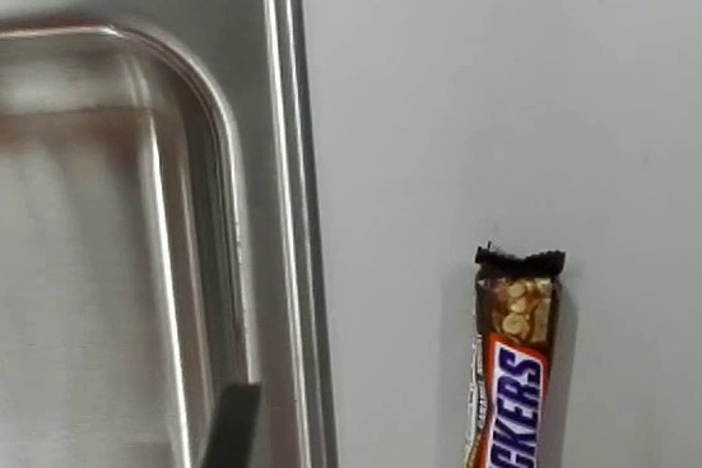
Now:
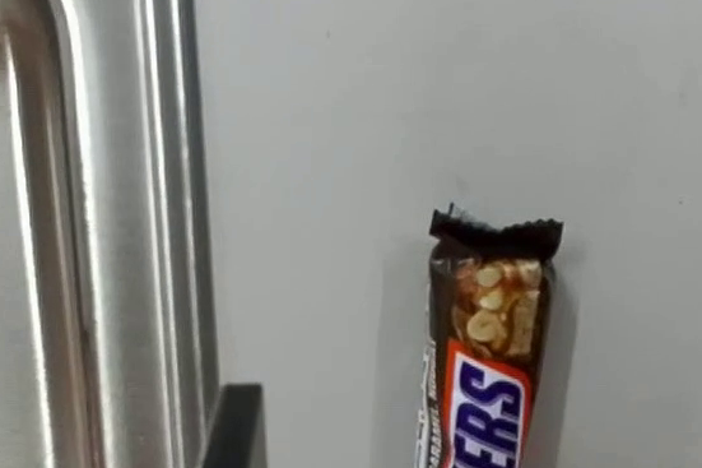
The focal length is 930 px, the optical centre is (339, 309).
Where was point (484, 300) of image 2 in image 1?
[514, 306]
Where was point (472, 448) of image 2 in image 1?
[508, 406]
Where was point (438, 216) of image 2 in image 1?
[481, 250]
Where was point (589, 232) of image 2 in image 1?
[584, 255]
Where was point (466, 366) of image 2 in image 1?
[503, 351]
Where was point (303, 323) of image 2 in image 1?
[387, 325]
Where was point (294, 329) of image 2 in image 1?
[381, 329]
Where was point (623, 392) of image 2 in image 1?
[611, 366]
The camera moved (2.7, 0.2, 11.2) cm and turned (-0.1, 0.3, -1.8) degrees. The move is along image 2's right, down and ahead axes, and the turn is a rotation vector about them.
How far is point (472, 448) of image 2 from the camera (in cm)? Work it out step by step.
In image 1: (508, 406)
Lens distortion: small
With the camera's turn undone = (508, 406) rotated by (0.1, -0.3, 1.8) degrees = (500, 409)
Disparity in y = 409 - 448 = -39 px
Pixels from centre = 409 - 309 = 100 px
Depth = (focal length * move down - pixels from centre * move ahead) / disparity = (930 * 0.2 - 100 * 11.2) / (-39) = (186 - 1120) / (-39) = -934 / (-39) = 23.9 cm
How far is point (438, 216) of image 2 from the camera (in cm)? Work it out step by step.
In image 1: (481, 250)
Lens distortion: small
With the camera's turn undone = (481, 250) rotated by (0.1, -0.3, 1.8) degrees = (478, 253)
Disparity in x = 478 - 438 = 40 px
Pixels from centre = 478 - 339 = 139 px
Depth = (focal length * move right - pixels from centre * move ahead) / disparity = (930 * 2.7 - 139 * 11.2) / 40 = (2511 - 1556.8) / 40 = 954.2 / 40 = 23.9 cm
